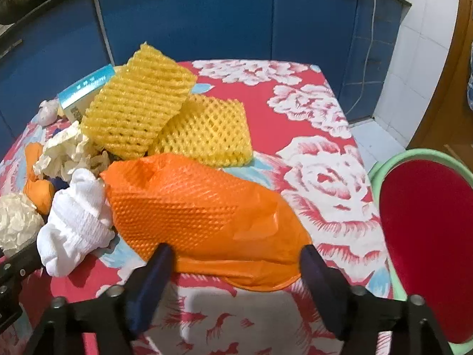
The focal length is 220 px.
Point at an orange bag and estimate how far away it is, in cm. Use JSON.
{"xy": [202, 213], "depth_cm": 10.2}
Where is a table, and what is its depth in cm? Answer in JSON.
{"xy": [238, 345], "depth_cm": 9.5}
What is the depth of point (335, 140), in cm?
18.9
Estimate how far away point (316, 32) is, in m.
0.572
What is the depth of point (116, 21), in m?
0.342
